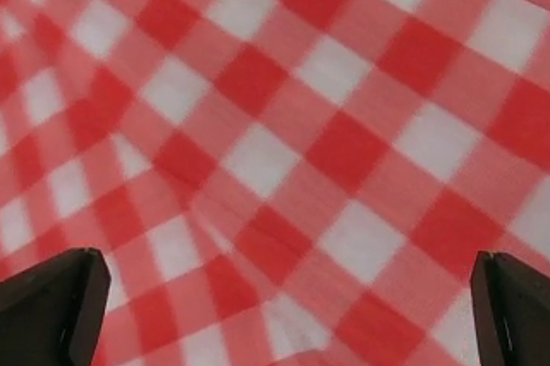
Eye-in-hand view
> Determine whether the cloth at (203, 40) is within 5 inches of the end-effector fingertips.
no
